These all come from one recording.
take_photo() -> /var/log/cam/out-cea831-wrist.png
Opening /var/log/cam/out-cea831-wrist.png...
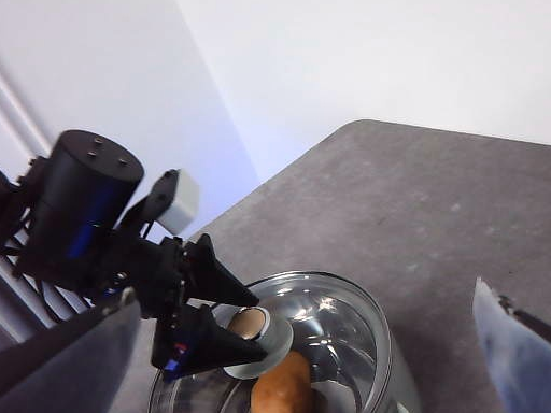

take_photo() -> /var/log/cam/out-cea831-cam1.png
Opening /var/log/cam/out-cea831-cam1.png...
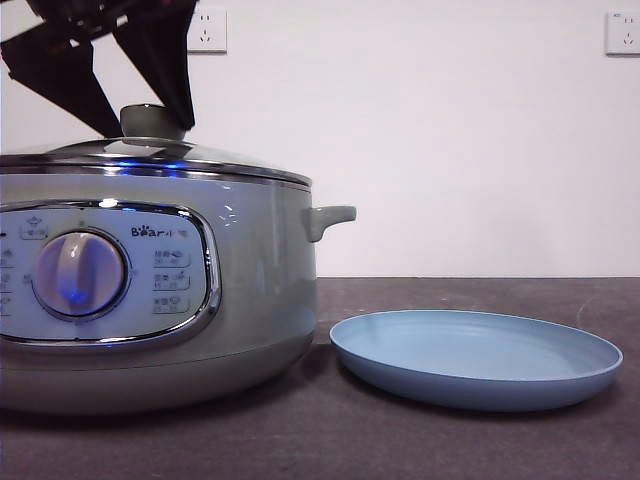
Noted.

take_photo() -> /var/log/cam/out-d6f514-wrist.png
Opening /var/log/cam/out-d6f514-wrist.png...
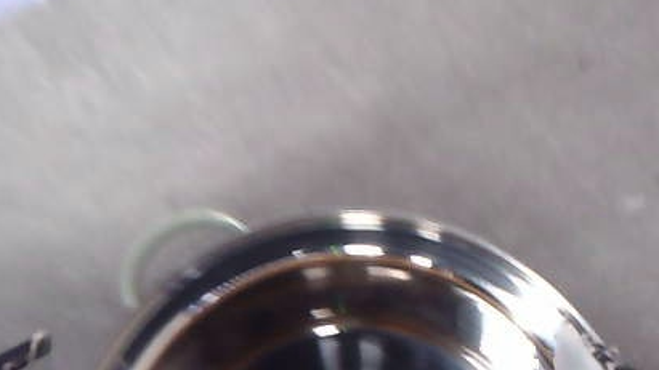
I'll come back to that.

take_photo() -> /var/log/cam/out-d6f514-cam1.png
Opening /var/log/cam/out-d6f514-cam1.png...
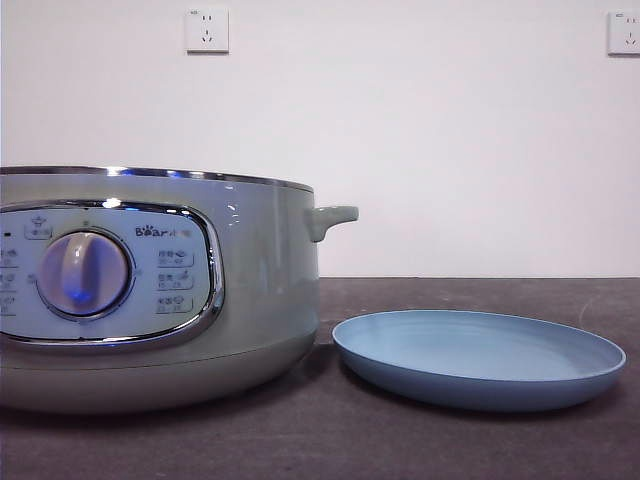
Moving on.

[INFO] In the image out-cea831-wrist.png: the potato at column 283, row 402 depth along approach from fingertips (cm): 25
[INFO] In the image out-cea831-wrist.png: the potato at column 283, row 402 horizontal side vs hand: left
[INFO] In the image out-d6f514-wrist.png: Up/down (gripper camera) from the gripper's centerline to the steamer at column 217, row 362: down
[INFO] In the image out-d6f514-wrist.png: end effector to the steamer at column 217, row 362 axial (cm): 20
